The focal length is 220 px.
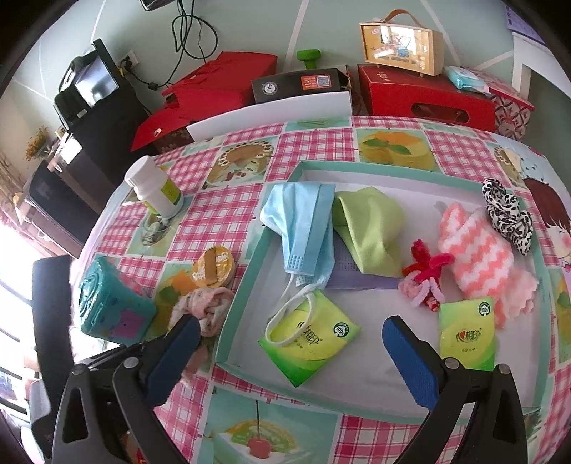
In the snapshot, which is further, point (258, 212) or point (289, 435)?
point (258, 212)

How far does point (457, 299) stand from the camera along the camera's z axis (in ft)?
0.48

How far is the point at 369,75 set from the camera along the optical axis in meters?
0.36

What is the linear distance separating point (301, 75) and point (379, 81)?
170 millimetres

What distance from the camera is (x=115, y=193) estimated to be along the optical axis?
45.3 cm

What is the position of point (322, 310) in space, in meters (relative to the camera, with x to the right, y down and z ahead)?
(0.024, 0.043, 0.154)

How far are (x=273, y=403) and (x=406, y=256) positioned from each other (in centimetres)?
17.4

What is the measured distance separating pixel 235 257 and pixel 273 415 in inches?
6.51

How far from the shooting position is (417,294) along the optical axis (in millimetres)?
144

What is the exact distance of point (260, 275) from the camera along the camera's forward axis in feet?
0.65

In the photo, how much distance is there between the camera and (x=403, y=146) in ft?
0.86

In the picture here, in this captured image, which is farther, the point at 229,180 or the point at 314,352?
the point at 229,180

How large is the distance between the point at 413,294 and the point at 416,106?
0.43 meters

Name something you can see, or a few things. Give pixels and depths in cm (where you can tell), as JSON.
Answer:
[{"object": "tray", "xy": [299, 170], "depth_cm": 24.6}, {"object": "blue face mask", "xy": [303, 221], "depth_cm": 16.6}, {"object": "green cloth", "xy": [371, 228], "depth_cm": 15.4}, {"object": "leopard scrunchie", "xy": [506, 214]}]

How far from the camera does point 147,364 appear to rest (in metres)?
0.06

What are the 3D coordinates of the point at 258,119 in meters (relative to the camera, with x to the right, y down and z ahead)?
(-0.068, -0.291, 0.418)

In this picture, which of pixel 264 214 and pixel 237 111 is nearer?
pixel 264 214

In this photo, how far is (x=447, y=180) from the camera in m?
0.19
